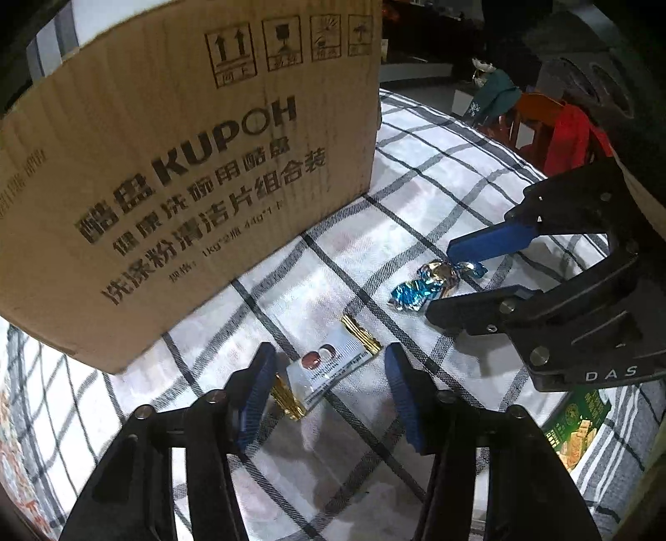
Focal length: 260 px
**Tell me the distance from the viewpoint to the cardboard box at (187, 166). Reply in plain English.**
I'd estimate 8.0 centimeters.

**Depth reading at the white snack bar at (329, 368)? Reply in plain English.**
About 11.6 centimeters.

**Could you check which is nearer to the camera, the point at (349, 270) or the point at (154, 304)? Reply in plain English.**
The closer one is the point at (154, 304).

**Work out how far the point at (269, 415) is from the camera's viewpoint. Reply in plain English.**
Roughly 11.3 centimeters from the viewpoint.

